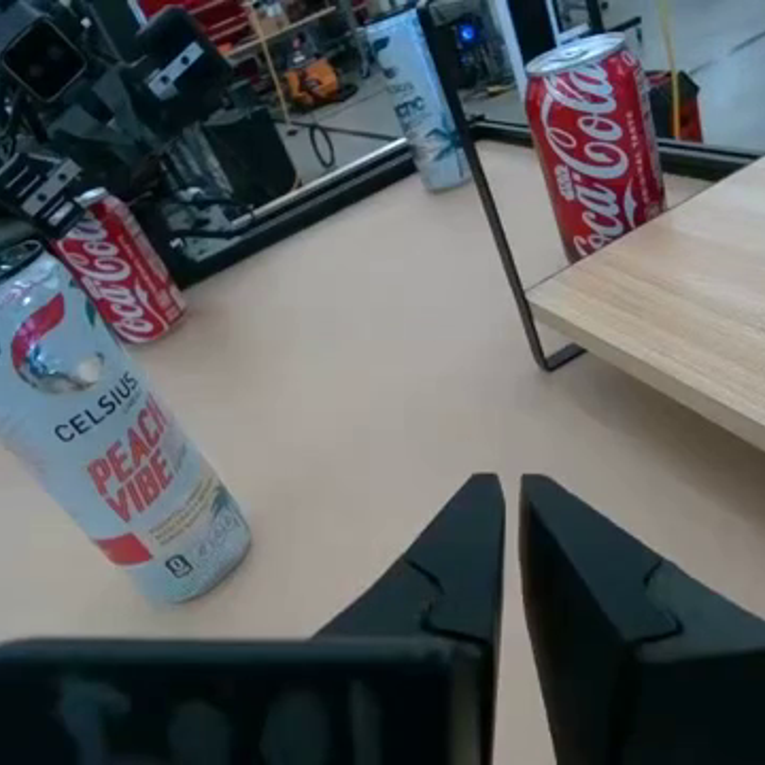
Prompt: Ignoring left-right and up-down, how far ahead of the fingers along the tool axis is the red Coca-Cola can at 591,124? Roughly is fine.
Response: About 30 centimetres

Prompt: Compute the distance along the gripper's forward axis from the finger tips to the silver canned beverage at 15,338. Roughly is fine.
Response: About 13 centimetres

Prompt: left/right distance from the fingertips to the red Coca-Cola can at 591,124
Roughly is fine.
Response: Right: 7 centimetres

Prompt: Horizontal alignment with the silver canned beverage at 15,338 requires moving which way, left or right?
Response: Left

